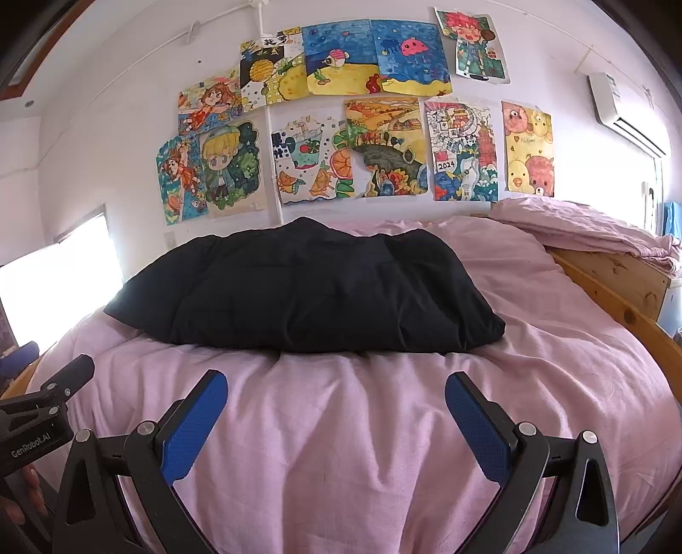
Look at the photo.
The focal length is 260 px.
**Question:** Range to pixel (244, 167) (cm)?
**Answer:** 81.4 cm

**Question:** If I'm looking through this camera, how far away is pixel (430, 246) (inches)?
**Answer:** 13.4 in

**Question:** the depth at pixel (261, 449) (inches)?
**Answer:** 6.2 in

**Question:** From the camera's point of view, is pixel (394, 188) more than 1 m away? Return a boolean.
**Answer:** False

